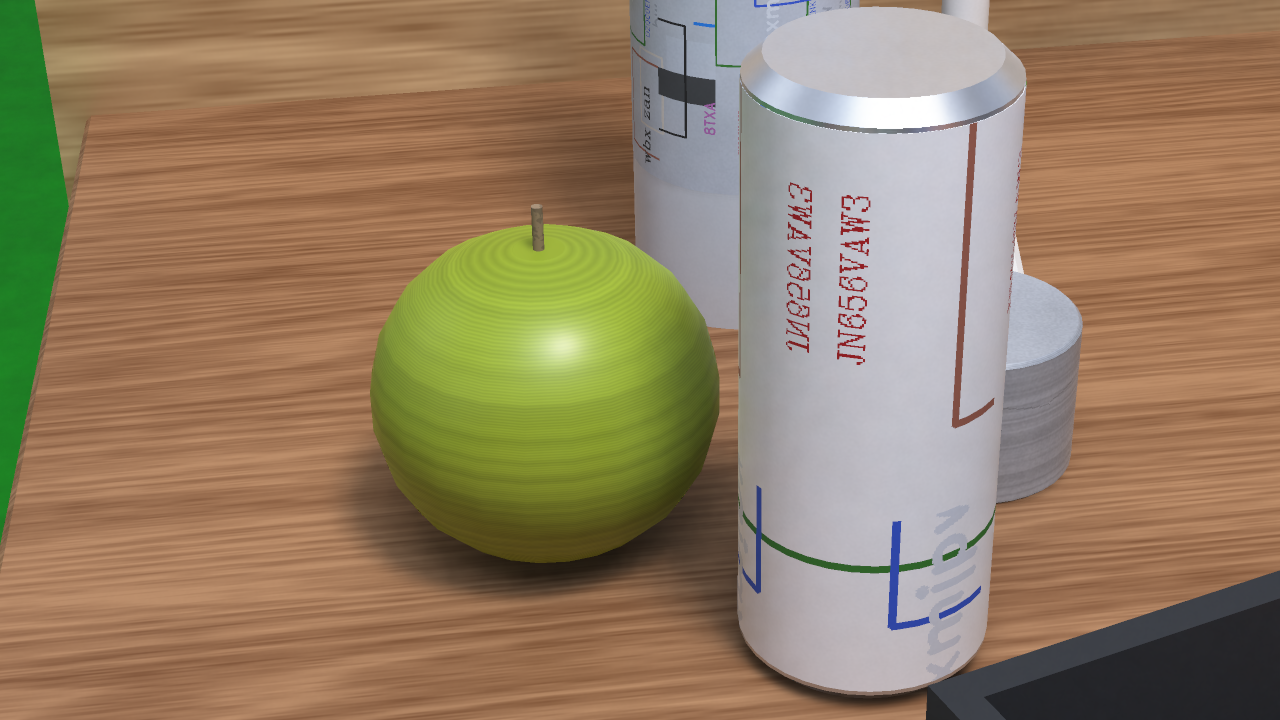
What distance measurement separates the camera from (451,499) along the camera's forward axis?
1.539 feet

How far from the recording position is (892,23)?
0.419 m

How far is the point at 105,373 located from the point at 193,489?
0.065 metres

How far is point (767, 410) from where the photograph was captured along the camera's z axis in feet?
1.405

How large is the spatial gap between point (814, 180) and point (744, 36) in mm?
161

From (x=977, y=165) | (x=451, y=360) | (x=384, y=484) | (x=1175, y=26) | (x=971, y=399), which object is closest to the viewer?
(x=977, y=165)

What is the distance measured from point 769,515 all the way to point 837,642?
0.030m

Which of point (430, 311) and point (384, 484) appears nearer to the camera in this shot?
point (430, 311)

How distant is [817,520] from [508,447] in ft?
0.226

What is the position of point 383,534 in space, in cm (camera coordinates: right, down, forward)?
(-6.0, 4.0, 51.0)

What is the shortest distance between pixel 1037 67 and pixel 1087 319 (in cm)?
17.7

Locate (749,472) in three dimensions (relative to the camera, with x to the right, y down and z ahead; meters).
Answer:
(0.022, 0.023, 0.442)

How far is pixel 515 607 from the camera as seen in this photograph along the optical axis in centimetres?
48.5

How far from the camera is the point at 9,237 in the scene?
265.5 cm

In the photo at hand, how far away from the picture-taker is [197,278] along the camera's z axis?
0.623 meters

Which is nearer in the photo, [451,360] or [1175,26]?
[451,360]

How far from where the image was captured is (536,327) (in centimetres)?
45.9

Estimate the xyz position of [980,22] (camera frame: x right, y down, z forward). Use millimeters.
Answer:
(94, -93, 607)

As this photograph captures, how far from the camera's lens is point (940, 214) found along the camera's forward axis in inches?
15.61

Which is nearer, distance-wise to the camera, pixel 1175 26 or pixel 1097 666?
pixel 1097 666

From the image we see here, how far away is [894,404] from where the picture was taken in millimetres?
415

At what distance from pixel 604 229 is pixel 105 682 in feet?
0.765

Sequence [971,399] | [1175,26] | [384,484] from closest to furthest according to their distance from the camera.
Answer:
1. [971,399]
2. [384,484]
3. [1175,26]
